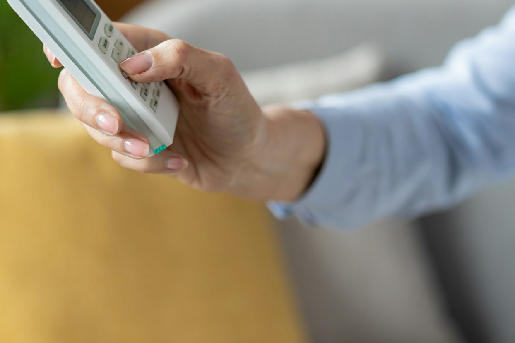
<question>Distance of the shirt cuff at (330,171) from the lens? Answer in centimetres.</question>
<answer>81.2</answer>
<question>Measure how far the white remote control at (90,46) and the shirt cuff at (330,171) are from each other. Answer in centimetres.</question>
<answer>24.6</answer>
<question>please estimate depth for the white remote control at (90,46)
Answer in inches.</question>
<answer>25.1</answer>
